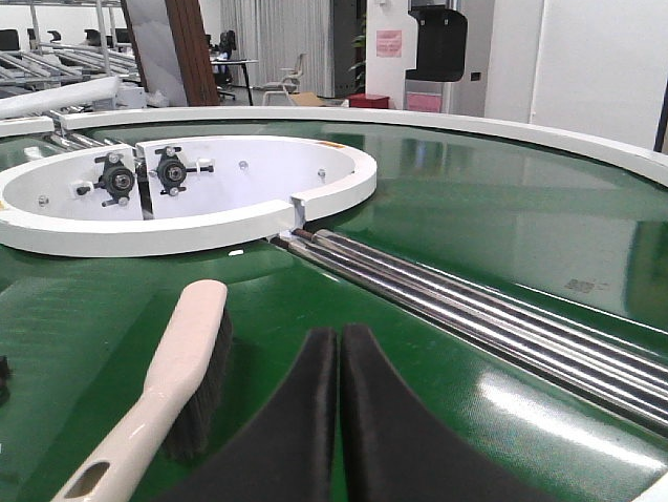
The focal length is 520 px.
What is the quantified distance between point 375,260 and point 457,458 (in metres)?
0.550

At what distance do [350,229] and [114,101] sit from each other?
1487mm

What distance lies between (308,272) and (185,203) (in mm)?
643

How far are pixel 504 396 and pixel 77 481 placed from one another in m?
0.289

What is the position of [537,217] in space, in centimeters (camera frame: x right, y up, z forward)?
(29.8, 4.9, 75.8)

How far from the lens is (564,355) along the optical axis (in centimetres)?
43.8

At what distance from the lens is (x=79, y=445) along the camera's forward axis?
0.348 metres

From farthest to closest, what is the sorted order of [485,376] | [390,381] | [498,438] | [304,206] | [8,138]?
[8,138], [304,206], [485,376], [498,438], [390,381]

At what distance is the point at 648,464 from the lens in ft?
1.064

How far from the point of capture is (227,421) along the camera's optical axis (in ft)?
1.208

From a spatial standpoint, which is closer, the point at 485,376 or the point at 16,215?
the point at 485,376

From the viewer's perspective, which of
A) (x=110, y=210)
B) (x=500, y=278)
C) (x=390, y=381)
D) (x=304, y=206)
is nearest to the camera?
(x=390, y=381)

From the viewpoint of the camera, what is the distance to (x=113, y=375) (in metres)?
0.418

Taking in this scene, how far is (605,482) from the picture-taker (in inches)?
12.34

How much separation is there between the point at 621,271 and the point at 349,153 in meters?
0.547

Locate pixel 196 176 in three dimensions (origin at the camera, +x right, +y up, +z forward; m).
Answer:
(-0.300, 0.163, 1.132)

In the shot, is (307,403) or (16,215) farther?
(16,215)

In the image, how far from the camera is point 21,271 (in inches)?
23.35

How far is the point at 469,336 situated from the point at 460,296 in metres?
0.079

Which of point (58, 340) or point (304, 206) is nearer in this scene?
point (58, 340)

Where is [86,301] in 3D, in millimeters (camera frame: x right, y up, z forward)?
(-250, -51, 529)

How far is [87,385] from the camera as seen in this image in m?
0.405

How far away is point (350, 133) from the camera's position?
1.419 metres
